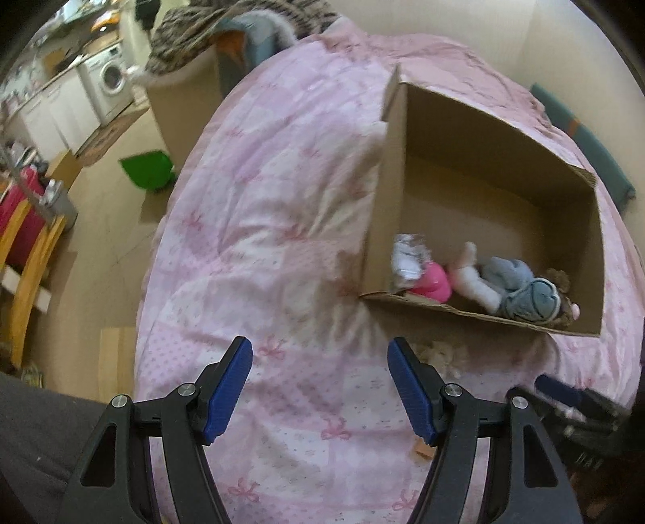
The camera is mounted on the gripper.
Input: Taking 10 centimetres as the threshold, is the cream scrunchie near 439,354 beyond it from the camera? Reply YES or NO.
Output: YES
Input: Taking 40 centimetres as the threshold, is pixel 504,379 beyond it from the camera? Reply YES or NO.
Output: NO
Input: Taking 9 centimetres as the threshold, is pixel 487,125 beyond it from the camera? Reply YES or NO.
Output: YES
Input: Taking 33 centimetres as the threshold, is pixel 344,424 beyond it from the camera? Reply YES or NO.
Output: NO
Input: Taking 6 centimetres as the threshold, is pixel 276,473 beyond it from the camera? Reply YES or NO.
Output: YES
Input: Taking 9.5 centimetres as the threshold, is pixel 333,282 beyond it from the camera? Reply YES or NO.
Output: YES
